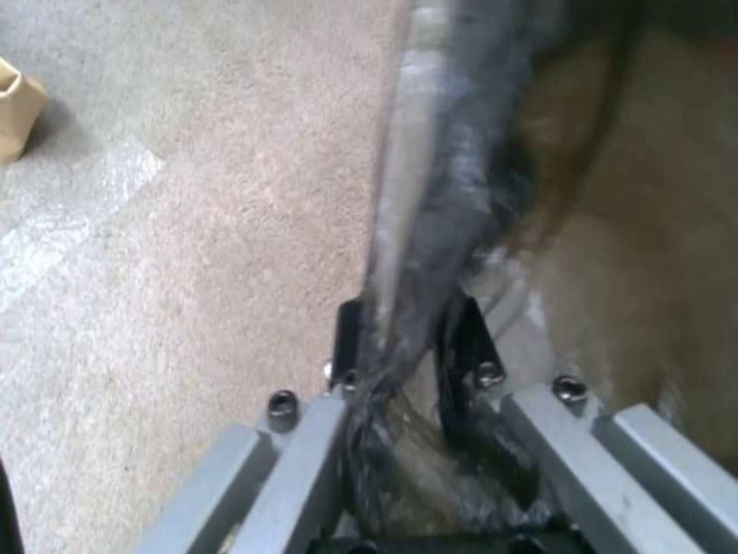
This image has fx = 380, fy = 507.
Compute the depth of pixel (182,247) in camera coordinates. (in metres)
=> about 0.292 m
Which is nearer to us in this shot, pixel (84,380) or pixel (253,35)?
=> pixel (84,380)
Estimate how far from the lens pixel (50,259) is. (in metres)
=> about 0.275 m
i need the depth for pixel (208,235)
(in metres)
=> about 0.298 m
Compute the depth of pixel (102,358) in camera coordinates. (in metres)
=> about 0.260 m
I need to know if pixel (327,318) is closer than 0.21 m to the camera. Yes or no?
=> no
